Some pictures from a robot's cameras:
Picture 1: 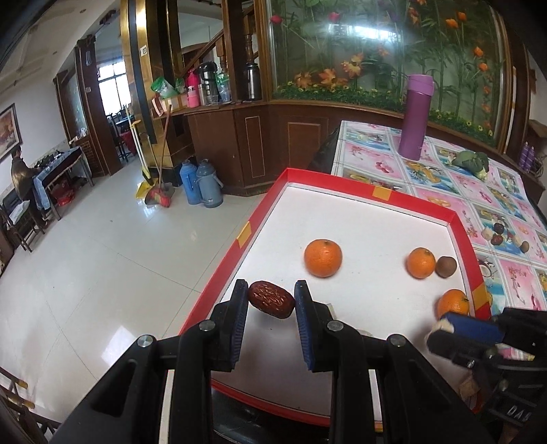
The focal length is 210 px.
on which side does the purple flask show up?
right
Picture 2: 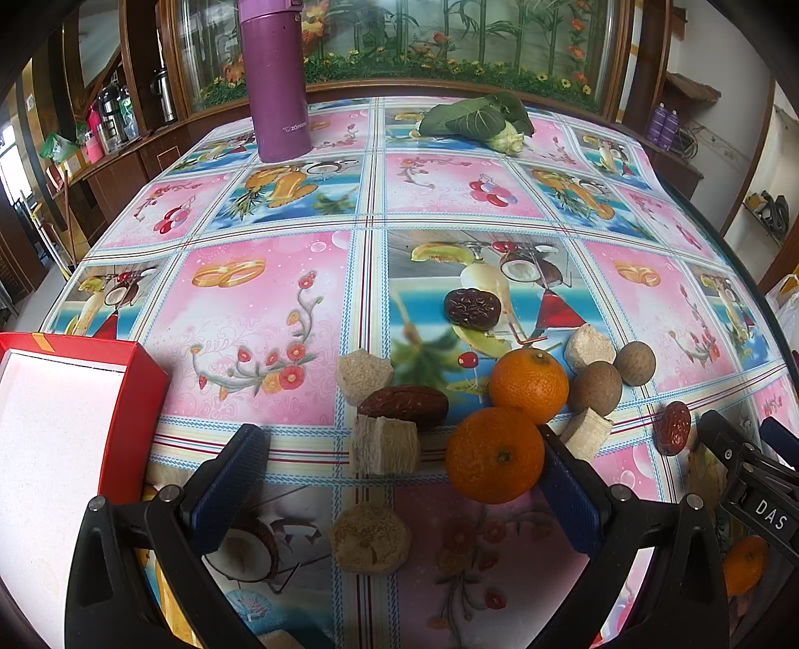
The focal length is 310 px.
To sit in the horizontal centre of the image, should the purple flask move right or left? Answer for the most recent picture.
right
